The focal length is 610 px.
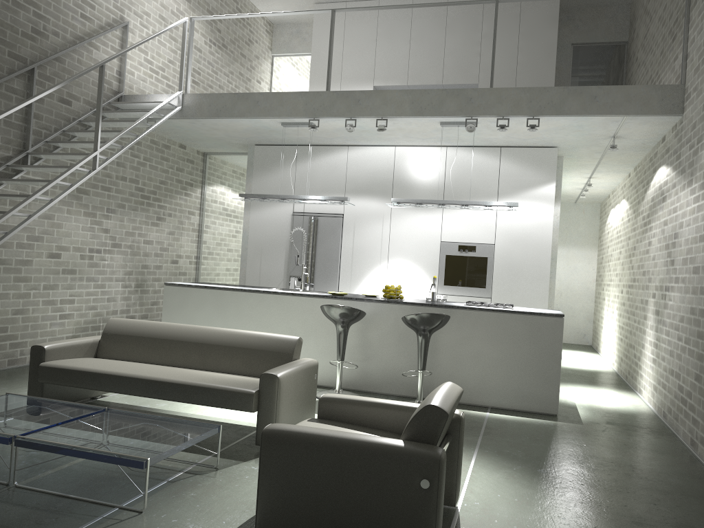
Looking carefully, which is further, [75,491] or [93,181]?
[93,181]

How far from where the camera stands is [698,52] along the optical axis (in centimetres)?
552

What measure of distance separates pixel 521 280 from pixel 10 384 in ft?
19.1

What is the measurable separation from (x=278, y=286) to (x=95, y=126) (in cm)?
345

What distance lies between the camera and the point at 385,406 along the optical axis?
3.42m

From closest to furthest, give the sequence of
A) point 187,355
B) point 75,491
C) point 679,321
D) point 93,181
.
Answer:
point 75,491 < point 187,355 < point 679,321 < point 93,181

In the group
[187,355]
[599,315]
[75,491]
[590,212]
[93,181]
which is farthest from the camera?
[590,212]

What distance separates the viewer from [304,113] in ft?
23.2

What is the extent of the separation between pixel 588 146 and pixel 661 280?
2.03 m

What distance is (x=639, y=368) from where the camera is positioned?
7.41 meters

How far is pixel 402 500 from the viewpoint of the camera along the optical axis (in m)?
2.57

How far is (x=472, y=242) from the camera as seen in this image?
7973mm

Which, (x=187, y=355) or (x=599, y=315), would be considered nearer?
(x=187, y=355)

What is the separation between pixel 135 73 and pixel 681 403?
7371 millimetres

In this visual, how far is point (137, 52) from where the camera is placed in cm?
808

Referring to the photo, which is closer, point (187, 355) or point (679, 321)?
point (187, 355)

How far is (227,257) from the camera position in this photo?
9.68 metres

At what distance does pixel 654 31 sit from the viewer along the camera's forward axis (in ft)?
25.8

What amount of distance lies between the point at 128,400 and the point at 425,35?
25.7ft

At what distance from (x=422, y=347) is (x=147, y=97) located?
4755mm

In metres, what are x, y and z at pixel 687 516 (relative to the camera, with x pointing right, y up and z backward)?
(1.91, -1.44, -3.48)

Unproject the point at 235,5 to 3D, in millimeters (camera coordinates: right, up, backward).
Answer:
(-2013, 4471, -10531)

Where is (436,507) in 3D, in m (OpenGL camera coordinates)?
(0.35, -1.01, -2.54)
